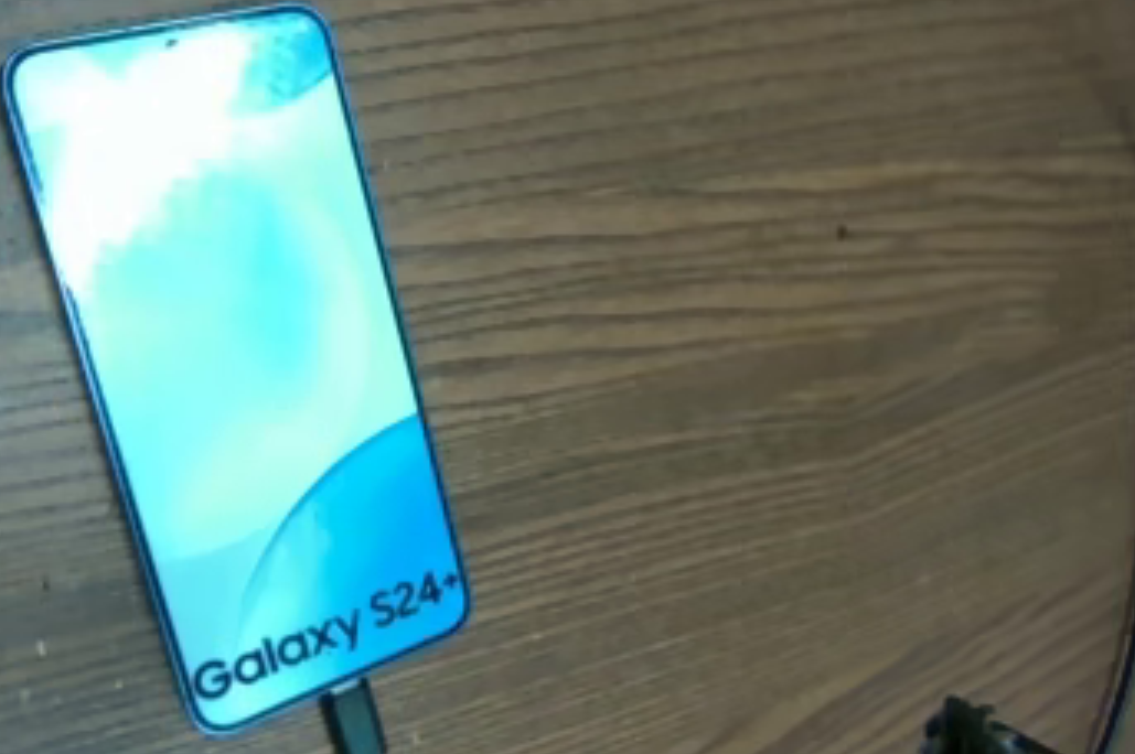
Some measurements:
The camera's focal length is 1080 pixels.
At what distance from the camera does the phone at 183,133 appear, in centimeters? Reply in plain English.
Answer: The camera sees the phone at 183,133 at a depth of 23.9cm.
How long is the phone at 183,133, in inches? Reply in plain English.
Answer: At full length, the phone at 183,133 measures close to 6.2in.
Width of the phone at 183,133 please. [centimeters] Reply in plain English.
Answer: The estimated width of the phone at 183,133 is 7.4cm.
